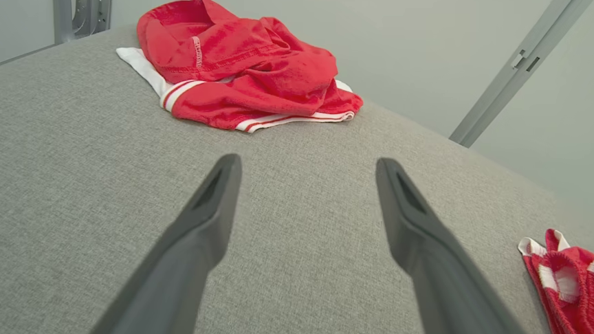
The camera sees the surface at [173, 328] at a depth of 6cm.
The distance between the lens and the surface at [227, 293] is 21cm.
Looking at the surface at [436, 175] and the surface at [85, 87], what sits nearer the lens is the surface at [85, 87].
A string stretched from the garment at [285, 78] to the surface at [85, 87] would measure 18cm.
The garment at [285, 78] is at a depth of 34cm.
